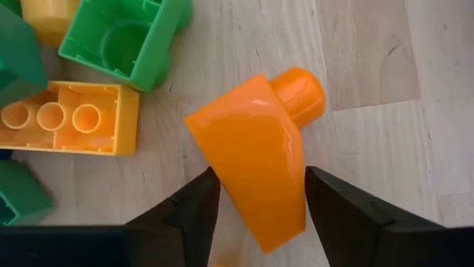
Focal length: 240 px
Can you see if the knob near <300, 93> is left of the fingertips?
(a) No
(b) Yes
a
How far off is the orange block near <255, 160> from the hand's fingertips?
1.8cm
